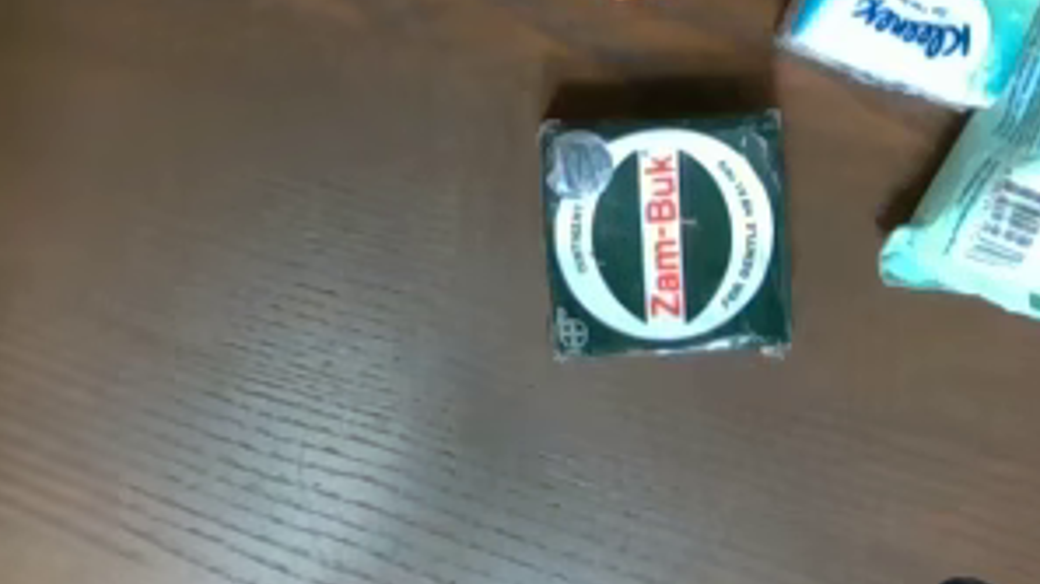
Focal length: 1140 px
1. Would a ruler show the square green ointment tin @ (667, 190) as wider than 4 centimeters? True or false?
true
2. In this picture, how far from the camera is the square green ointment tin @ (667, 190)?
29 centimeters
